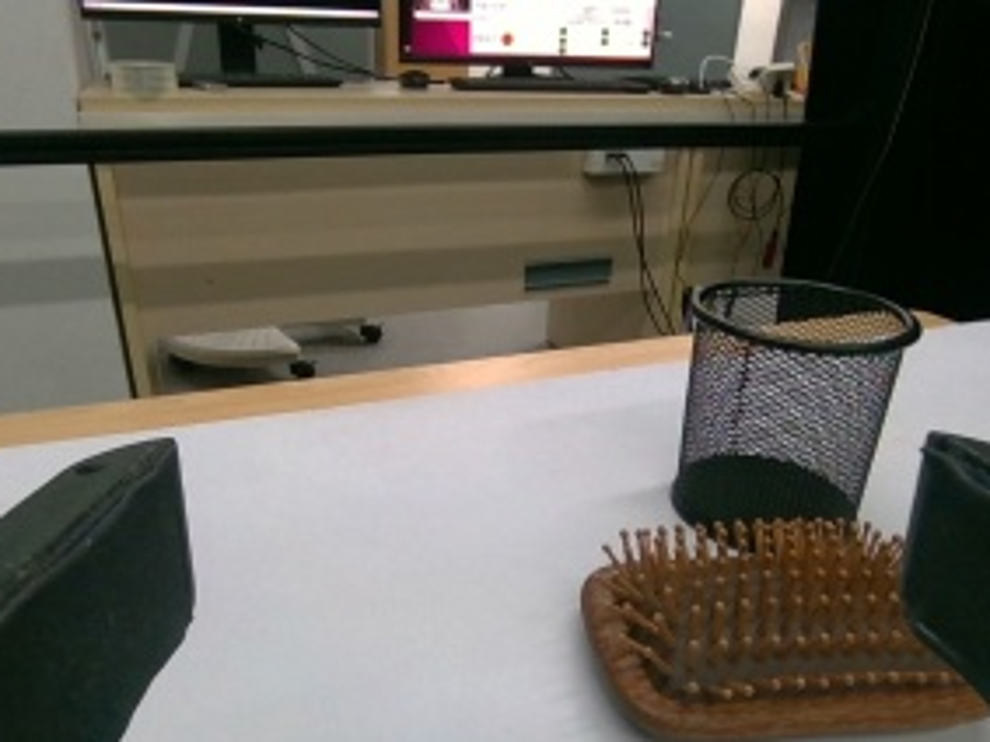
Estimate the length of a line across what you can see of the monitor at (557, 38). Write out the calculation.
Real size ≈ 59.7 cm
Endpoints: (400, 38), (652, 38)
Apparent size = 652 - 400 = 252 px
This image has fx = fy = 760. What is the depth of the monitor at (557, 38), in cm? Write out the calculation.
Depth = focal length × real size / apparent size = 760 × 59.7 / 252 = 180.0 cm
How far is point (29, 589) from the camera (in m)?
0.062
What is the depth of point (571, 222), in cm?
159.7
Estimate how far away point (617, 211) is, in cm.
161.8
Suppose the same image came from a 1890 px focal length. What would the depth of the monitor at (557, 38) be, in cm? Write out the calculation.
Depth = focal length × real size / apparent size = 1890 × 59.7 / 252 = 447.8 cm
